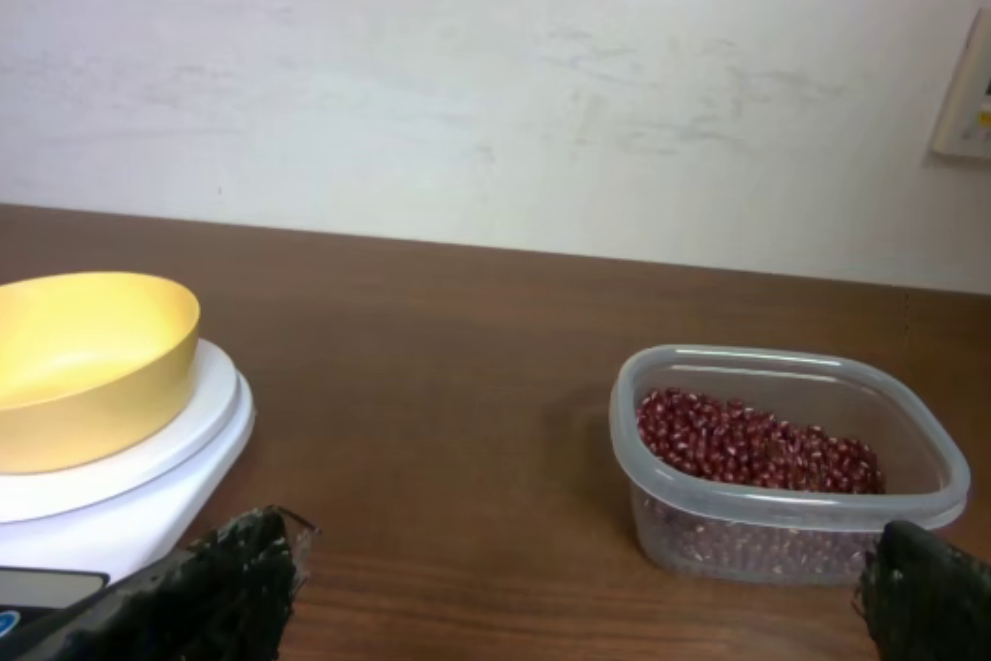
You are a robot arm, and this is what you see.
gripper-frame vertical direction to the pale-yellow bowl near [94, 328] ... down
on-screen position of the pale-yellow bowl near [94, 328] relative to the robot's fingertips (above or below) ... above
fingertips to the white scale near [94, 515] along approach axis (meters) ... 0.133
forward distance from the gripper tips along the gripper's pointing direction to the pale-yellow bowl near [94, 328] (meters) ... 0.225
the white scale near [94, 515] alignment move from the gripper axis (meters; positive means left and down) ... (+0.218, +0.116)
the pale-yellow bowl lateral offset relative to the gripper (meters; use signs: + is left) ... +0.271
